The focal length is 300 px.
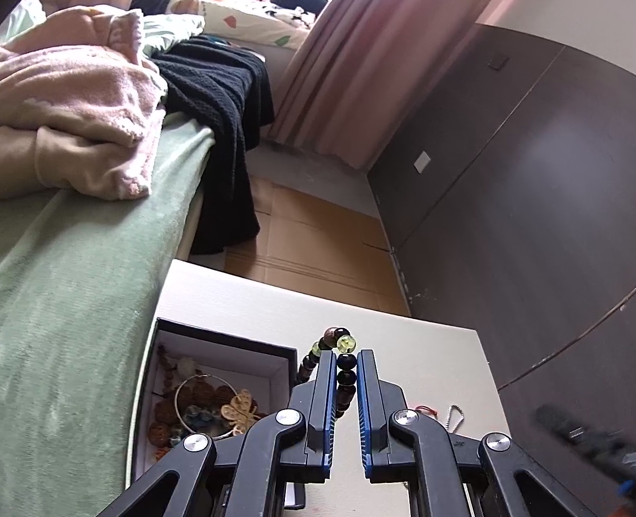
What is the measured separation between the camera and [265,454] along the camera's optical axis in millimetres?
58

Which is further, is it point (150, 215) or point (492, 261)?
point (492, 261)

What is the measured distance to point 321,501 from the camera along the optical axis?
0.18 m

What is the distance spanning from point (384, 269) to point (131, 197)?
1.04 metres

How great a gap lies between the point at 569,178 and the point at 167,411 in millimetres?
960

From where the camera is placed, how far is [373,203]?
5.167ft

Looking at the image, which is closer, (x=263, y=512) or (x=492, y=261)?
(x=263, y=512)

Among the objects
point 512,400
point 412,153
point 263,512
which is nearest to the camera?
point 263,512

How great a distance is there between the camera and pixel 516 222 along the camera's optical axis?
2.441 feet

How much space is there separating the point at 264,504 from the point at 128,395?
213 mm

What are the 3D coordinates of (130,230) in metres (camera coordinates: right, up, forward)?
(-0.210, 0.034, 0.285)

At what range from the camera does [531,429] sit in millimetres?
504

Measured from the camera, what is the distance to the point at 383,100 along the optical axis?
136.5 cm

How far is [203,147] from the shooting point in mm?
477

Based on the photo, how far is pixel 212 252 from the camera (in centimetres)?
87.3

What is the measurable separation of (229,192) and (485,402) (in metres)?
0.67

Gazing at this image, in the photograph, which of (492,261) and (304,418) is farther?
(492,261)

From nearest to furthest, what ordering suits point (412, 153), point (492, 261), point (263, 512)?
point (263, 512) → point (492, 261) → point (412, 153)

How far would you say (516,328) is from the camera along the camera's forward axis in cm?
65.7

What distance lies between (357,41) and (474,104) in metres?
0.61

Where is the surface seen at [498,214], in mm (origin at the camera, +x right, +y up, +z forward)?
(565, 150, 815)

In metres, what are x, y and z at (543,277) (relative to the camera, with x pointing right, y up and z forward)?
(0.586, -0.041, 0.619)

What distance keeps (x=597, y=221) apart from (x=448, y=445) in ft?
2.63
